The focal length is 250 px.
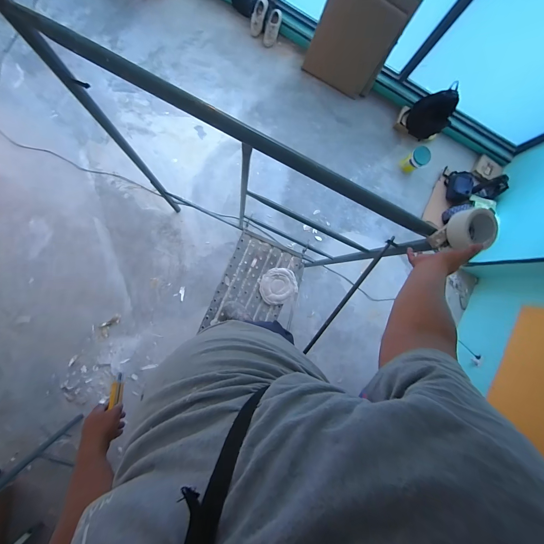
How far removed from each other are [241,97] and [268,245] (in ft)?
5.113

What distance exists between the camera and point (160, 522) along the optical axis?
18.9cm

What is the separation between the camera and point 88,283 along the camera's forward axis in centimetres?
201.1

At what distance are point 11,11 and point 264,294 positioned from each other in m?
1.177

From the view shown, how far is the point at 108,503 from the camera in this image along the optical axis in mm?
222

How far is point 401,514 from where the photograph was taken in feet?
0.488

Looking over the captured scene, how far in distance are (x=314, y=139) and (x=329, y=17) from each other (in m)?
0.851

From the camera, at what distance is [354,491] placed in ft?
0.515

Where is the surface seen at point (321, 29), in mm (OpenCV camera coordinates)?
(391, -1929, 1993)

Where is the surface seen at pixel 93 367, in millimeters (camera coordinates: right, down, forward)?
(-1425, 768, 2004)

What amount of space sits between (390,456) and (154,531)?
0.182m

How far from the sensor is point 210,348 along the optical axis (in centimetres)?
37.5

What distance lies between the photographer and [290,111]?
2.300 metres

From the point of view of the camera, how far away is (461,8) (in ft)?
5.443

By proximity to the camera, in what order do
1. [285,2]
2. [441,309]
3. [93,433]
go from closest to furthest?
[441,309] → [93,433] → [285,2]

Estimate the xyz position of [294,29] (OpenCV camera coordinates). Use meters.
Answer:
(0.188, -2.025, 2.089)

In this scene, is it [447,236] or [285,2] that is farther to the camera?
[285,2]

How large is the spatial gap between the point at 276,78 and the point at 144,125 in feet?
3.940

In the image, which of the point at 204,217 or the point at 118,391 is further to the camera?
the point at 204,217

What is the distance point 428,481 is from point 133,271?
227.3 cm

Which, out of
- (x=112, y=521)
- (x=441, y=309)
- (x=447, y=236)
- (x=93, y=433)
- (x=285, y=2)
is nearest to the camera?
(x=112, y=521)

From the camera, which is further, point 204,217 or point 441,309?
point 204,217

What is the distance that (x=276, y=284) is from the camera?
1360 mm
